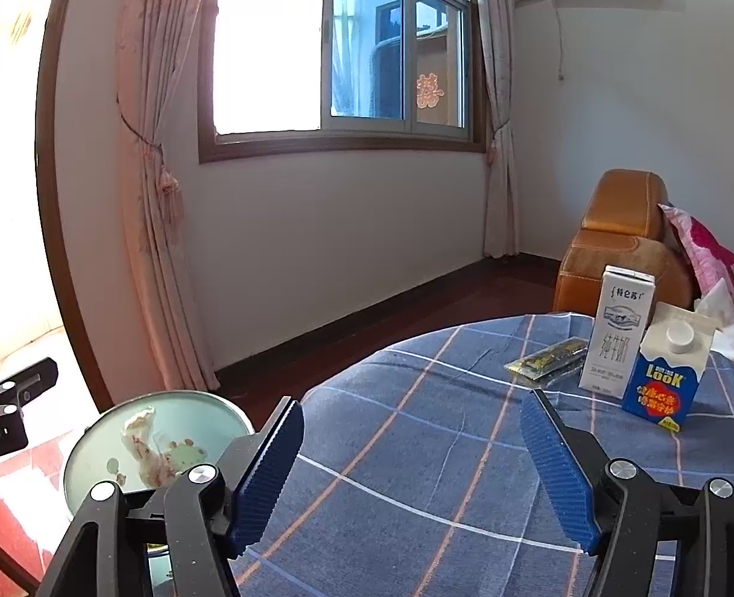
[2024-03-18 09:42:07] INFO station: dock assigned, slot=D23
Distance of the blue carton near column 669, row 370 from the lens?
Answer:
Roughly 0.25 meters
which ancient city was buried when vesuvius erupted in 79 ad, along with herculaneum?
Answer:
pompeii
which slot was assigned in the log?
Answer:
D23
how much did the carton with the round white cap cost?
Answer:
can't tell from the photo
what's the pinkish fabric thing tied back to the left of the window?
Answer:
it's a curtain.
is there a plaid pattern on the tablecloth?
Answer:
yes, it's plaid
